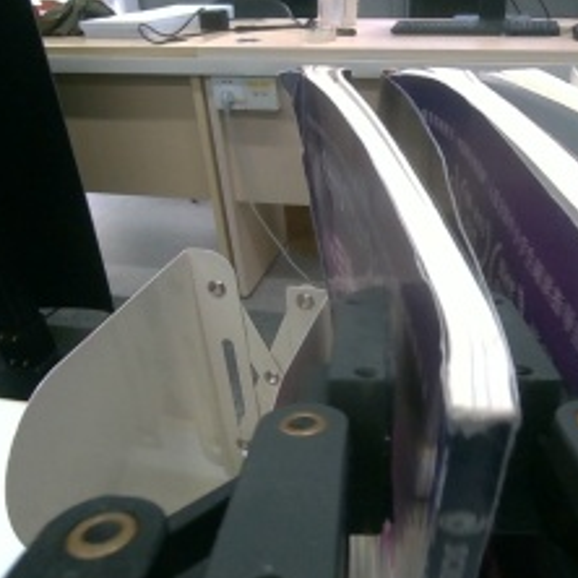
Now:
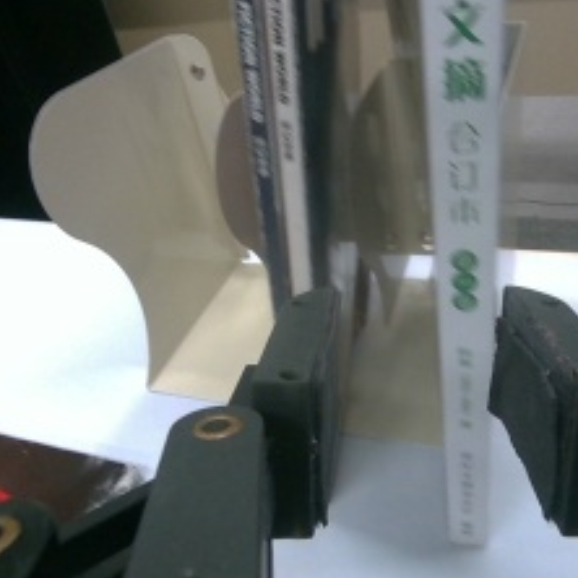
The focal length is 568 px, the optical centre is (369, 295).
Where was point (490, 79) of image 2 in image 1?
moved
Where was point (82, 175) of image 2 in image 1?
[70, 458]
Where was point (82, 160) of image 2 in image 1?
[73, 437]
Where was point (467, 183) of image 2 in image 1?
moved
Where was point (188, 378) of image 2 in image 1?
out of view
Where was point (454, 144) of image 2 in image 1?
moved
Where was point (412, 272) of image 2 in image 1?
hidden
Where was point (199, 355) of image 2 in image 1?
out of view
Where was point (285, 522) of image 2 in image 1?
on the gripper
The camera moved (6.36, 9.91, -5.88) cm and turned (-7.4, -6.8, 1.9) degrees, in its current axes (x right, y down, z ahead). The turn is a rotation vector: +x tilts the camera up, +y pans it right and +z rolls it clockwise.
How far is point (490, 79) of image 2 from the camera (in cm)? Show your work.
Same point in image 1: it moved, so can't triangulate
Estimated depth ≈ 12.2 cm
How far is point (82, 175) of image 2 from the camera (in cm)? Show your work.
Same point in image 1: (70, 458)
Lens distortion: small
With the camera's turn undone = (70, 458) rotated by (7.4, 6.8, -1.9) degrees = (162, 383)
Shift in y = 383 - 175 = 208 px
Pixels from centre = 383 - 295 = 88 px
Depth = (focal length * move down - pixels from centre * move ahead) / shift = (568 * 9.91 - 88 * (-5.88)) / 208 = (5628.88 - (-517.44)) / 208 = 6146.32 / 208 = 29.5 cm
